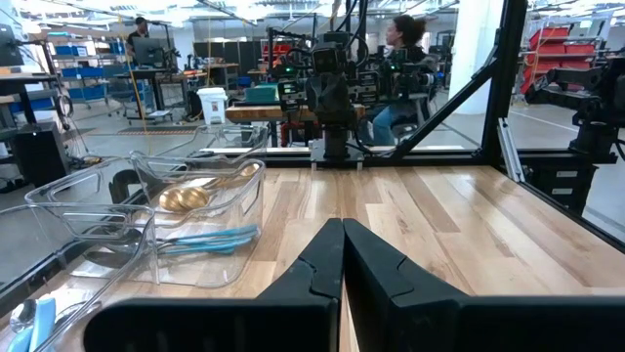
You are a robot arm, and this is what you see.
What's the camera's distance to the surface at <94, 276>? Roughly is fine. 0.39 m
When you look at this picture and think about how far things are from the camera, which would you say is nearer, the blue handles at <210, 238> or the surface at <191, 18>? the blue handles at <210, 238>
Compare the depth of the surface at <262, 21> and the surface at <554, 92>; which is closer to the camera? the surface at <554, 92>
Depth-wise, which is further back, the surface at <537, 195> or the surface at <26, 91>? the surface at <26, 91>
How far is the surface at <437, 195> from me, looking through this camera? Roughly is fine. 0.61 m
Based on this photo, what's the distance between the blue handles at <210, 238> and the surface at <554, 92>? Roughly is fine. 0.85 m
